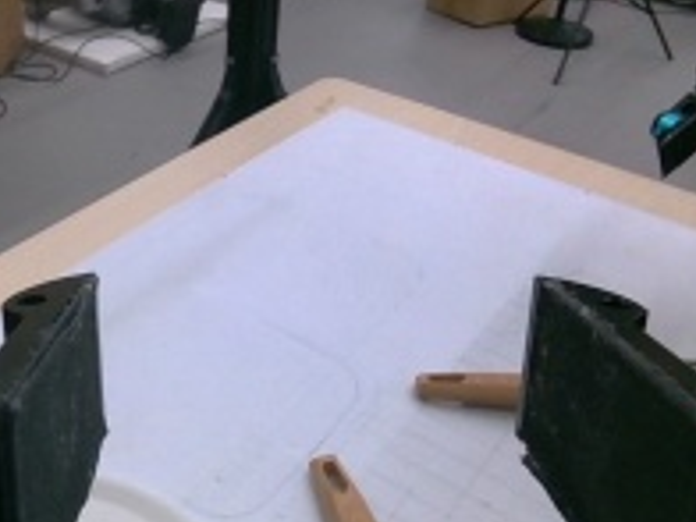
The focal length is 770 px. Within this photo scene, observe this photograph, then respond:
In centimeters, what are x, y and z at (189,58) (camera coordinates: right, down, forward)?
(-52.4, -66.8, 252.5)

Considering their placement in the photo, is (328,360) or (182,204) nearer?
(328,360)

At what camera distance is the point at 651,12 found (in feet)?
10.496

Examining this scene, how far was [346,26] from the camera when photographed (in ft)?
9.650

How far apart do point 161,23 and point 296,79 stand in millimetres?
488

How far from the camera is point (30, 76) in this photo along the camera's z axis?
230.2 centimetres

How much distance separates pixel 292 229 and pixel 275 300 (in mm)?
92

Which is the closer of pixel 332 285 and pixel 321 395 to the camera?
pixel 321 395

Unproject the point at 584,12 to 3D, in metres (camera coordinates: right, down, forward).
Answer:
(0.899, -0.961, 3.179)

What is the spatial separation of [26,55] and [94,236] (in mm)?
2138

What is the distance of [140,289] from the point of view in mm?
531

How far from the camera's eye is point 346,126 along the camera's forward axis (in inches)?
30.58

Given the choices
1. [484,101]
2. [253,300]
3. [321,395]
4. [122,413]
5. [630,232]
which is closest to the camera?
[122,413]

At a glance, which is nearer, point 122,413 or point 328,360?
point 122,413

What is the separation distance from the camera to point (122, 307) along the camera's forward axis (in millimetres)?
512

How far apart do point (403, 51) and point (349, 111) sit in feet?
6.802

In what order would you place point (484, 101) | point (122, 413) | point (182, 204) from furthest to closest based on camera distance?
point (484, 101)
point (182, 204)
point (122, 413)

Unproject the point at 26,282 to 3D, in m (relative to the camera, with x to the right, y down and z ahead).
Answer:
(-0.230, 0.015, 0.528)

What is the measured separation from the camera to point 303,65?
2.615m

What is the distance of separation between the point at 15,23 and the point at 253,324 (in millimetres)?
2237

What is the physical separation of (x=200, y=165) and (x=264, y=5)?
0.969 m

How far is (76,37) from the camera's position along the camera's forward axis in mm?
2480

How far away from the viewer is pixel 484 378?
47.7cm
